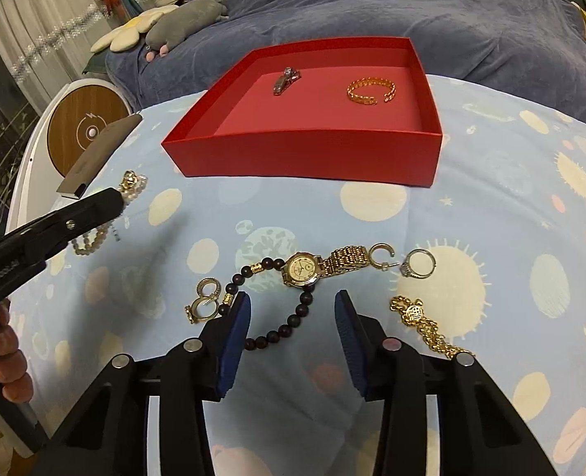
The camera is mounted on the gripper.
Q1. I'd like the distance from the camera to pixel (x=288, y=447). No need to be exact. Don't use digits.
A1. One hundred seven millimetres

Q2. Q: distance between pixel (x=88, y=122) and pixel (x=265, y=51)? No need to be exact. Don't use digits.
A2. Nine hundred forty-five millimetres

Q3. What's the range from the camera to pixel (x=379, y=190)? No need to be exact. Don't use digits.
A3. One hundred eighty millimetres

